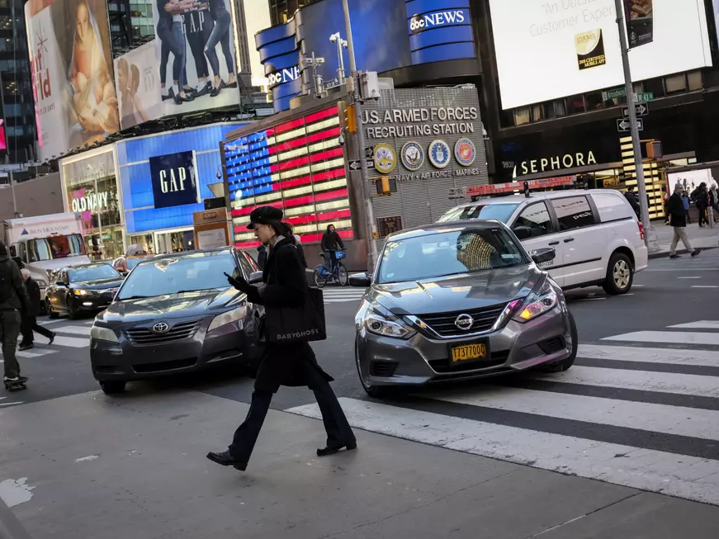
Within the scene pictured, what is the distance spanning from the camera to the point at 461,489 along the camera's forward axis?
17.5 feet

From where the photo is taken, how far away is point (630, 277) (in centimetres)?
1574

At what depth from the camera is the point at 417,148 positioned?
33.4 meters

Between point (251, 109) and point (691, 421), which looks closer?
point (691, 421)

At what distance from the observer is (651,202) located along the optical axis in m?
48.2

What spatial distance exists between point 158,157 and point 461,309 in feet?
218

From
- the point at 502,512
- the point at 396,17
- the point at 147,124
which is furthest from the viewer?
the point at 147,124

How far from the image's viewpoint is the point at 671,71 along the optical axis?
46.7 m

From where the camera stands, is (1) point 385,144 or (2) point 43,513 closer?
(2) point 43,513

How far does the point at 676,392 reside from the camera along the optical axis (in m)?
7.29

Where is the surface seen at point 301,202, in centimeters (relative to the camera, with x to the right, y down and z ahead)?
(-243, -281, 3740)

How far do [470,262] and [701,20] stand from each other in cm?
4159

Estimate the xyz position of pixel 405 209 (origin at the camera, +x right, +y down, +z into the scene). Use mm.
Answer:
(1692, -2207, 32692)

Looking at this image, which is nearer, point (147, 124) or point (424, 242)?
point (424, 242)

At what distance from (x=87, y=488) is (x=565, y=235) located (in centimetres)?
1031

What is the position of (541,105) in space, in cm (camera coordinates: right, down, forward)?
(1092, -988, 5383)

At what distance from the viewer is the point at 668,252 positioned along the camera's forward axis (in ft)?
80.8

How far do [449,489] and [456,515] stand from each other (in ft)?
1.62

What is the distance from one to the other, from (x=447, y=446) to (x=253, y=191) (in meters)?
36.6

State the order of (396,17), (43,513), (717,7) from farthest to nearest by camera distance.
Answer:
(396,17), (717,7), (43,513)

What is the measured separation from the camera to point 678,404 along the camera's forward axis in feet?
22.6

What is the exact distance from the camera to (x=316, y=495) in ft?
18.2

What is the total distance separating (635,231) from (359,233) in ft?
58.3
